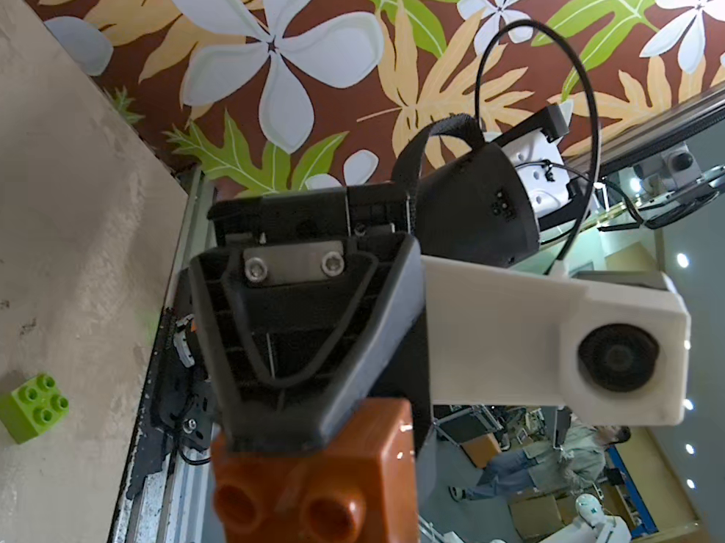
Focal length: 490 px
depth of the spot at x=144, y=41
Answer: 62 centimetres
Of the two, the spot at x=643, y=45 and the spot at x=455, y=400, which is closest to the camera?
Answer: The spot at x=455, y=400
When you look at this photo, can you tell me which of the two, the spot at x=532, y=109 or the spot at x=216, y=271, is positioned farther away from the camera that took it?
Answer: The spot at x=532, y=109
